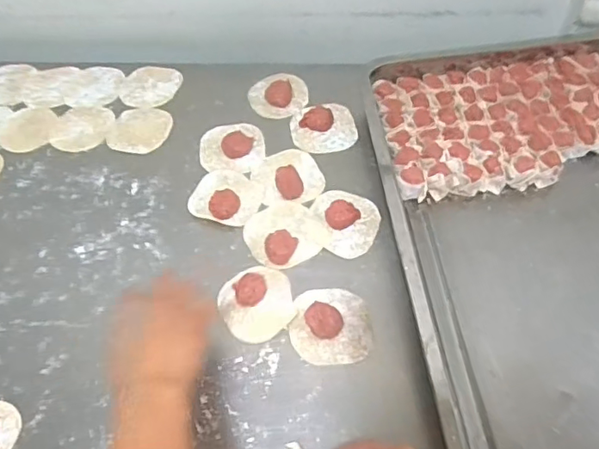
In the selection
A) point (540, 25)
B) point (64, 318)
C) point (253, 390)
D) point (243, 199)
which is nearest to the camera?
point (253, 390)

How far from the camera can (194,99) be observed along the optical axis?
0.742 metres

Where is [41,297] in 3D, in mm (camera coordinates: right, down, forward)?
(-278, 78, 593)

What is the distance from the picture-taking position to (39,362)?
553mm

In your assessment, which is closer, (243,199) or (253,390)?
(253,390)

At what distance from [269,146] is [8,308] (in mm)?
348

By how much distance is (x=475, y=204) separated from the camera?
626 mm

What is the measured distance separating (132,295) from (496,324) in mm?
348

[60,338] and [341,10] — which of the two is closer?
[60,338]

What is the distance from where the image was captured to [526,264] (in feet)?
1.913

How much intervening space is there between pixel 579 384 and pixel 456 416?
0.458 feet

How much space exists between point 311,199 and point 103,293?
0.832ft

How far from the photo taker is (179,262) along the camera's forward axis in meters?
0.603

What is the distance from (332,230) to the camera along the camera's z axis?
2.013ft

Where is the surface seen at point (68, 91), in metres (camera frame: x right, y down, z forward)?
(-0.322, -0.185, 0.767)

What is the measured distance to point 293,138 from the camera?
694 millimetres

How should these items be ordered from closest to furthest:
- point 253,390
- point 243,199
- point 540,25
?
point 253,390 → point 243,199 → point 540,25

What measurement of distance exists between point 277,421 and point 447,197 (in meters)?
0.312

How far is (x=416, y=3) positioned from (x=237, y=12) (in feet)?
0.837

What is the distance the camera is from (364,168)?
66.4 centimetres

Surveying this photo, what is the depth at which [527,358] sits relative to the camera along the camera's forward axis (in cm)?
52.5

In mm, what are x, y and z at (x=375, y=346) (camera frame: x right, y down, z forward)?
(75, 120, 542)

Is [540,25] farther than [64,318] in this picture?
Yes
